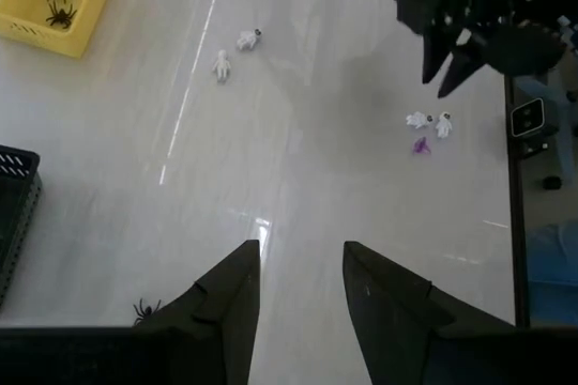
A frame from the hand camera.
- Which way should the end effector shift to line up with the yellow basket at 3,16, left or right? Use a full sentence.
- For alignment with the yellow basket at 3,16, the direction of travel is left.
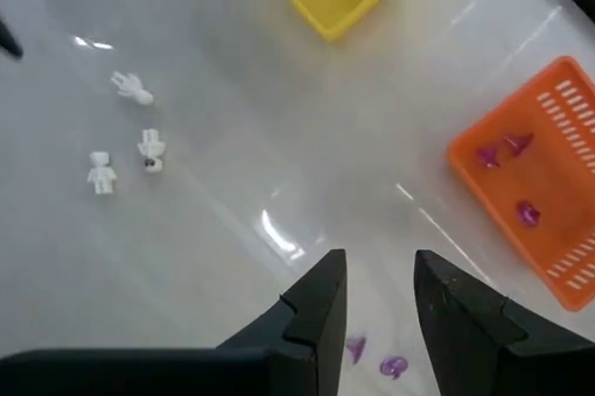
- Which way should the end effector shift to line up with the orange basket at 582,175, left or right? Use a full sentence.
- For alignment with the orange basket at 582,175, the direction of travel is right.
